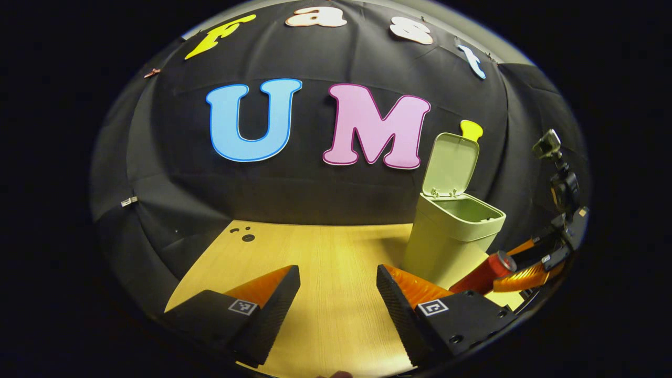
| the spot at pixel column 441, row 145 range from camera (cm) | 35 |
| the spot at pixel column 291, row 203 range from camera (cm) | 62 |
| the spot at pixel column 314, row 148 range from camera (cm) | 50 |
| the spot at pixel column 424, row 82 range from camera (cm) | 39 |
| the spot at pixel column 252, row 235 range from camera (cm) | 59 |
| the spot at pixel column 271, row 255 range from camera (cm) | 50 |
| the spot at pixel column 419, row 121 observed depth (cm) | 47 |
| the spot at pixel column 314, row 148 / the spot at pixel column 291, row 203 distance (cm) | 25 |
